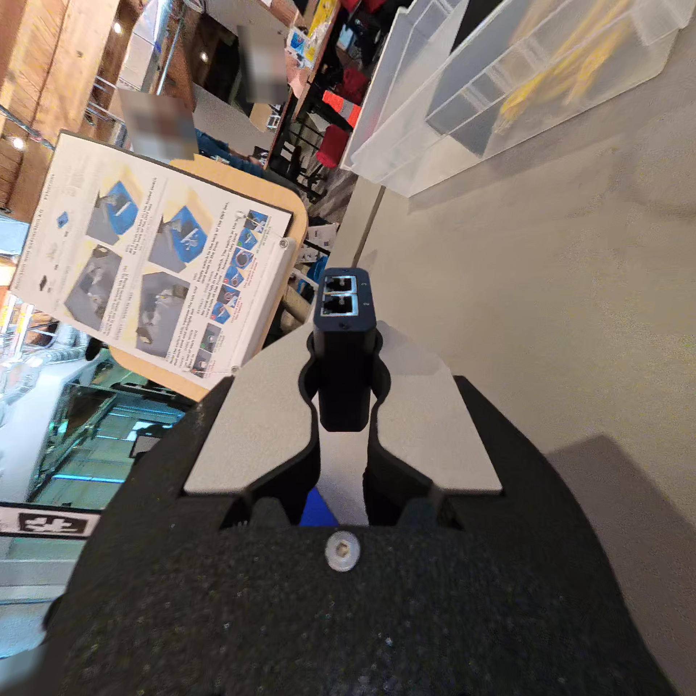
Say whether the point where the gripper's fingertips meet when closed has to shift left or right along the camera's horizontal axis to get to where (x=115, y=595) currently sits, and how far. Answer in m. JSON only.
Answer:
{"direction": "left", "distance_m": 0.036}

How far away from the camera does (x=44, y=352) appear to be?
13.357 ft

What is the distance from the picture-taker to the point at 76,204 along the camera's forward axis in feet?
1.522

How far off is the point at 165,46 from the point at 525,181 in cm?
765.0

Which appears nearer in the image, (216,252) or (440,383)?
(440,383)

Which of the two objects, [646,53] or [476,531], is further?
[646,53]

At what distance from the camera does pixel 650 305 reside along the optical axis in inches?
5.76

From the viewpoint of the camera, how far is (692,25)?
0.169m

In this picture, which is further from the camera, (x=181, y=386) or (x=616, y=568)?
(x=181, y=386)

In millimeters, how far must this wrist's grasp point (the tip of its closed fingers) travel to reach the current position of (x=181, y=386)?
401

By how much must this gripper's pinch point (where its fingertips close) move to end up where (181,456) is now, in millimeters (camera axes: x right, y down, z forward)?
(-38, 35, -74)

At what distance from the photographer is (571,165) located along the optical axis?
20.7cm

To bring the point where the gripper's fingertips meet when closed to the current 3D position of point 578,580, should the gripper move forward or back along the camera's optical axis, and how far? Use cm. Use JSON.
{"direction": "back", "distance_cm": 9.4}

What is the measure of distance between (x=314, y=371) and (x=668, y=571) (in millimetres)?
161

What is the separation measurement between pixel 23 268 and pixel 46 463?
676.5 centimetres

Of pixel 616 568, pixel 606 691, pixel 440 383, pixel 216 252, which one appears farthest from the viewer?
pixel 216 252

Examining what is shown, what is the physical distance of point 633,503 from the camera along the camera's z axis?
130mm

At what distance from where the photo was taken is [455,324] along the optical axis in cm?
25.9

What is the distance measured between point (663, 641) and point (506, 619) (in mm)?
141

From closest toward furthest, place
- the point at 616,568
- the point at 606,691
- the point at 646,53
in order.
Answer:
the point at 606,691
the point at 616,568
the point at 646,53

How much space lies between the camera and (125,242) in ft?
1.466

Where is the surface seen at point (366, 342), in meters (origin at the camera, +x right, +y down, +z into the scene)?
(0.006, -0.002, 0.098)

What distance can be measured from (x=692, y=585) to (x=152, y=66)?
6.508 m

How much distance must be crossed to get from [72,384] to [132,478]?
21.347 ft

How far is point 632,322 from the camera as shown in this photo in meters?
0.151

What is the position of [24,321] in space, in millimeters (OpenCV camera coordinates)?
(-4175, -344, 3768)

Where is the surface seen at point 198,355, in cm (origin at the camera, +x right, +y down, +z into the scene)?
(-22.5, 1.1, 44.0)
